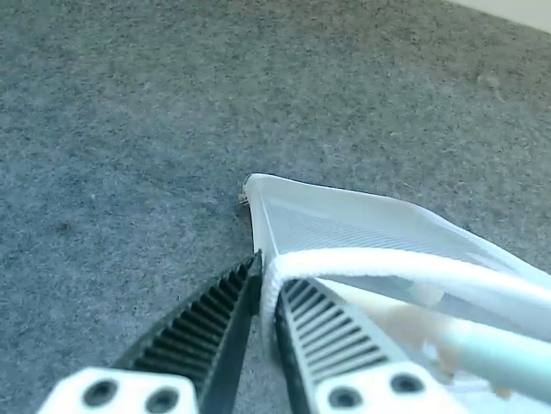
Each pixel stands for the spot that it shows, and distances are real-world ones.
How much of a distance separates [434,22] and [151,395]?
1.473 feet

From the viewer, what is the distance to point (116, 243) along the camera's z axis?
287 mm

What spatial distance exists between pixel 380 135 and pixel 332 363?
29.1 cm

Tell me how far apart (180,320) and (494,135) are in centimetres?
35.7

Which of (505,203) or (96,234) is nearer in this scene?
(96,234)

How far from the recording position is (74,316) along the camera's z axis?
0.869ft

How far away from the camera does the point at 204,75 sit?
0.354m

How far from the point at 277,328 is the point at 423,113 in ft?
1.009

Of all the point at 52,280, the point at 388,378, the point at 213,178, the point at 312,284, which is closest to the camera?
the point at 388,378

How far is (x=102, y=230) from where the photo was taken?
0.290 m

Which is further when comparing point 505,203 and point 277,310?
point 505,203

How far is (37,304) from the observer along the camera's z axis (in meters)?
0.266

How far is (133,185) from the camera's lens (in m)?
0.306

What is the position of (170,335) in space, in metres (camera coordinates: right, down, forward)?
(-0.026, 0.031, 0.096)

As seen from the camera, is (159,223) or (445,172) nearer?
(159,223)

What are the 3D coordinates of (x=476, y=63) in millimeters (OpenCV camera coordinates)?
(202, -146, 393)

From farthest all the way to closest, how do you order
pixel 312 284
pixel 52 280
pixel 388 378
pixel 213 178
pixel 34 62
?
pixel 34 62 > pixel 213 178 > pixel 52 280 > pixel 312 284 > pixel 388 378

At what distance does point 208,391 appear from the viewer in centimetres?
8.1

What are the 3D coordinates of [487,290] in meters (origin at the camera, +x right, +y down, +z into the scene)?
(0.062, 0.024, 0.114)

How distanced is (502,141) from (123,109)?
1.113 ft

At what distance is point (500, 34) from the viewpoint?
1.359 feet

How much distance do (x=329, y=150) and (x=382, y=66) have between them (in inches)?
4.45

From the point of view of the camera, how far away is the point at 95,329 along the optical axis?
10.35 inches
